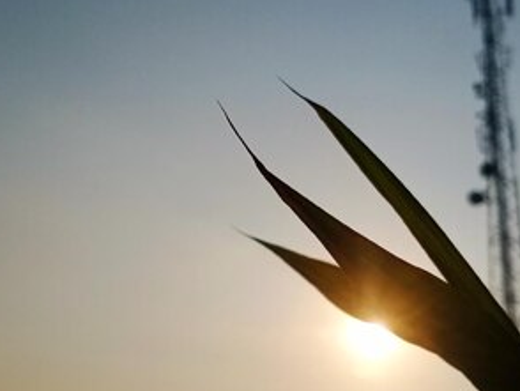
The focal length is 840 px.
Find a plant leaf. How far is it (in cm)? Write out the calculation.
Position in the image: (414, 216)
Opposite edges: (283, 82), (517, 337)
Size in the image = sqrt((517 - 283)^2 + (337 - 82)^2) = 346 px
Actual size ≈ 9.0 cm
Depth = focal length * actual size / size in the image = 840 * 9.0 / 346 = 21.8 cm
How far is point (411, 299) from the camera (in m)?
0.210
